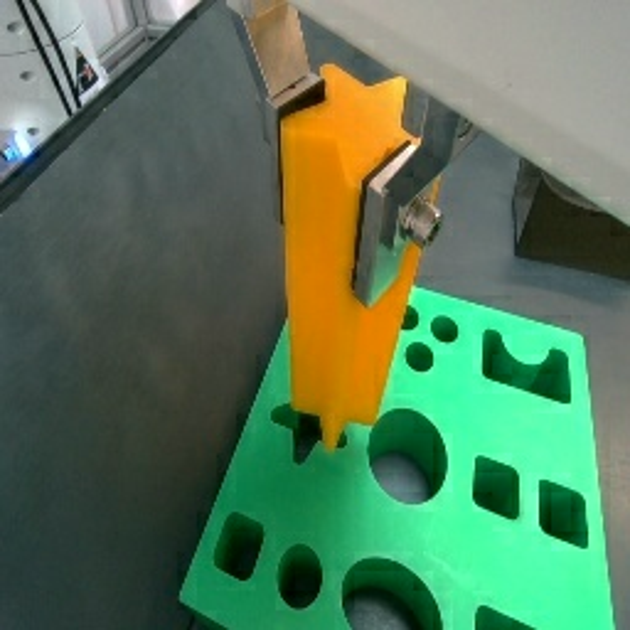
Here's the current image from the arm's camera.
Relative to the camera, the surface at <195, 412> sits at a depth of 0.29 metres.
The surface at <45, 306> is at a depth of 0.23 metres.
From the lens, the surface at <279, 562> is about 0.23 metres away.
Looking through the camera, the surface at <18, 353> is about 0.22 metres away.
